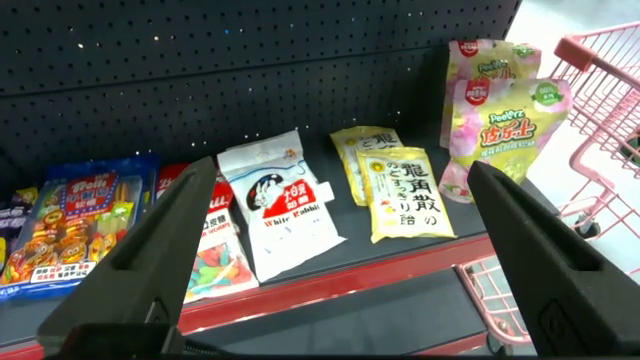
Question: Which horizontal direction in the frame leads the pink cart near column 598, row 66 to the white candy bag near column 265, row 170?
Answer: Left

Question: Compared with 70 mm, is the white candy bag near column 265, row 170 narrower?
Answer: No

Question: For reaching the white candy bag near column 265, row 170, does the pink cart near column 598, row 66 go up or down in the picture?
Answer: Down

